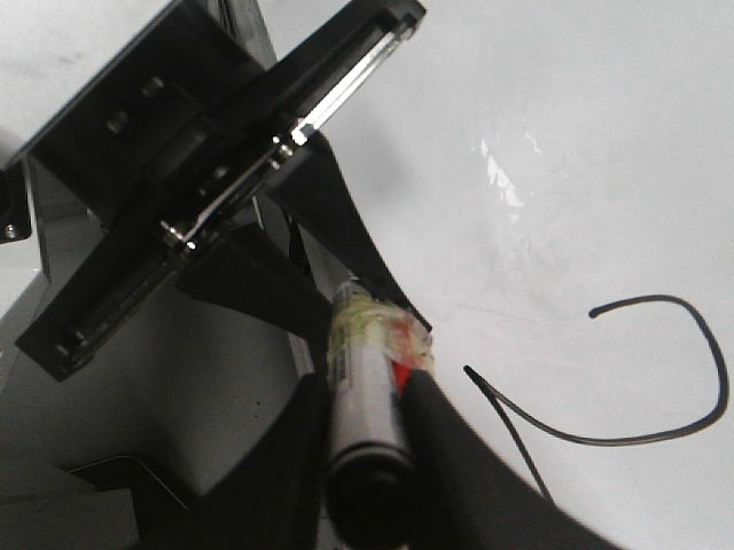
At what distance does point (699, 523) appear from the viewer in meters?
0.20

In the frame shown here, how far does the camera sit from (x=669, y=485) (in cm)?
20.3

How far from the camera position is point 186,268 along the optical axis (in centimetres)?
17.0

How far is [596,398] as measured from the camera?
8.74 inches

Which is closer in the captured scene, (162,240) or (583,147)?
(162,240)

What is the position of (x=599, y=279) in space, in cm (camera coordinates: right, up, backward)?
(9.3, -0.7, -23.1)

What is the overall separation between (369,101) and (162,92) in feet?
0.60

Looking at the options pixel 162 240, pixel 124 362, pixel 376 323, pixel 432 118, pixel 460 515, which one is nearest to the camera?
pixel 460 515

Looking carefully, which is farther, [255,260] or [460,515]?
[255,260]

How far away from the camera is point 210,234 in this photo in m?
0.16

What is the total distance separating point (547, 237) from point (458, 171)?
0.187ft

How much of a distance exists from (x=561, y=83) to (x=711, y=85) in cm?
6.0

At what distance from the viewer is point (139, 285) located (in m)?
0.17

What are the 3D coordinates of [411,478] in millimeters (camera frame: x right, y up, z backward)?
(6, -32, -83)

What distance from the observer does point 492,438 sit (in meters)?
0.24

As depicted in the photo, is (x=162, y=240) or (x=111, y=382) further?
(x=111, y=382)

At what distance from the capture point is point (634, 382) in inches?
8.51

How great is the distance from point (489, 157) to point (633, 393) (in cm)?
12.1

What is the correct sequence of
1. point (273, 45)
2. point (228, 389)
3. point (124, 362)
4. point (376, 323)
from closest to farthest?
1. point (376, 323)
2. point (273, 45)
3. point (228, 389)
4. point (124, 362)

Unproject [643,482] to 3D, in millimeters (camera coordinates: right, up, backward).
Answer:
(100, -81, -207)

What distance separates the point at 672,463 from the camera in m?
0.20

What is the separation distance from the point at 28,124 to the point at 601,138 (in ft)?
0.69

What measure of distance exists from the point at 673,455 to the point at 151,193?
0.20 metres
